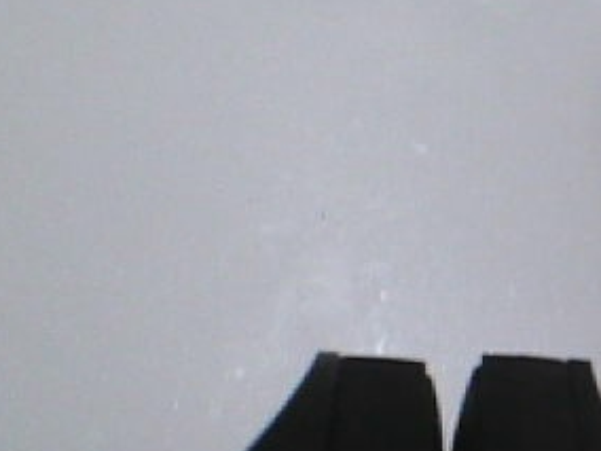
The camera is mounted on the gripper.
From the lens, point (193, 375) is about 16.6 inches away.
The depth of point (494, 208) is 18.3 inches.
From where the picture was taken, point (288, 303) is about 17.4 inches away.
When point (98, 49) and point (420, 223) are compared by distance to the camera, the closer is point (420, 223).
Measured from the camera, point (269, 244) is 18.2 inches away.
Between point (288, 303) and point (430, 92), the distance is 5.7 inches.
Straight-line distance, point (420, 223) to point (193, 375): 4.7 inches.
